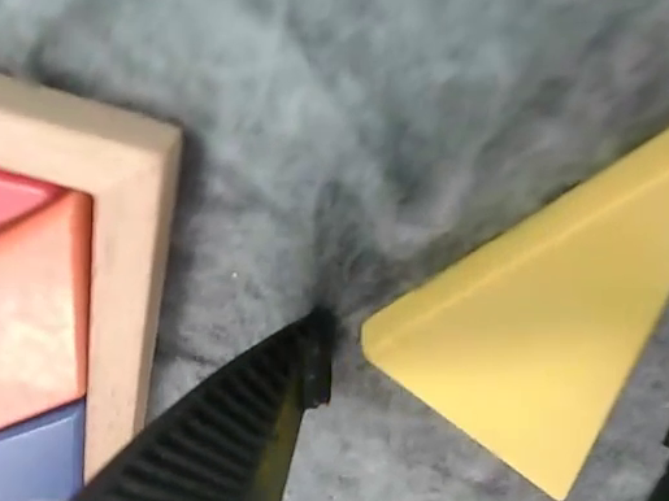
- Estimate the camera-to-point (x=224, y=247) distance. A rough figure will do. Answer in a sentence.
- The z-distance from the camera to point (x=224, y=247) is 4 inches.
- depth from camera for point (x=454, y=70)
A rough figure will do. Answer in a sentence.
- From the viewpoint of this photo, point (x=454, y=70) is 3 inches away.
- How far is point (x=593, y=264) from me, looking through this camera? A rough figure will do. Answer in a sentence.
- The camera is separated from point (x=593, y=264) by 3 inches.
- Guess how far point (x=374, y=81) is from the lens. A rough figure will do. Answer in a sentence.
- In this image, the depth of point (x=374, y=81) is roughly 3 inches.
